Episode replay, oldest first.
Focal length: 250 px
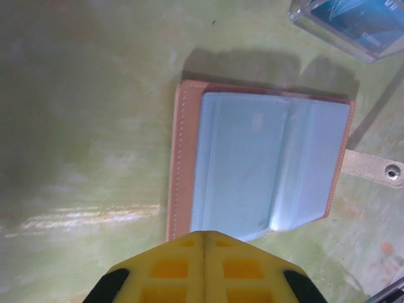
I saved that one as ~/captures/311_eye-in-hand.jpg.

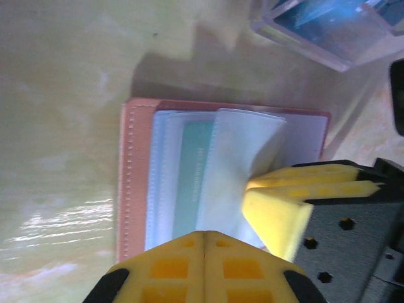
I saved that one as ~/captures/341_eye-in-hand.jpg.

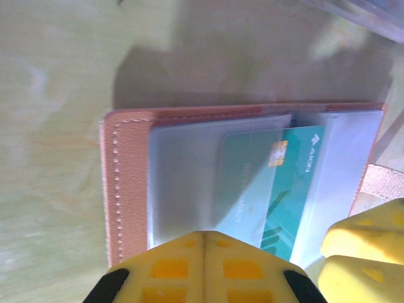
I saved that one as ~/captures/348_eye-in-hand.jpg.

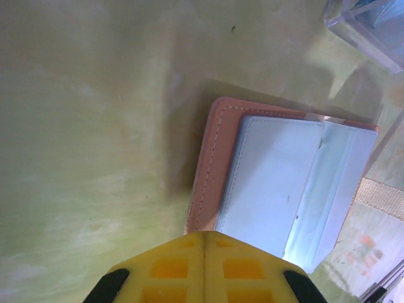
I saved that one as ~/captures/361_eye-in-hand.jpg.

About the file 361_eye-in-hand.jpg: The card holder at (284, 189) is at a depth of twelve centimetres.
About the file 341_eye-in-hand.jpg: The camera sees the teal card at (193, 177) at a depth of thirteen centimetres.
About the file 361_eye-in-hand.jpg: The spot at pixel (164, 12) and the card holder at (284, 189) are nine centimetres apart.
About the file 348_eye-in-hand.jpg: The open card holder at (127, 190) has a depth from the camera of eight centimetres.
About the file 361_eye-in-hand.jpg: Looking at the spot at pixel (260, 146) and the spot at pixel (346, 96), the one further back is the spot at pixel (346, 96).
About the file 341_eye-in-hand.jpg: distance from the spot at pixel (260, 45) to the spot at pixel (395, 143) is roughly twenty-seven centimetres
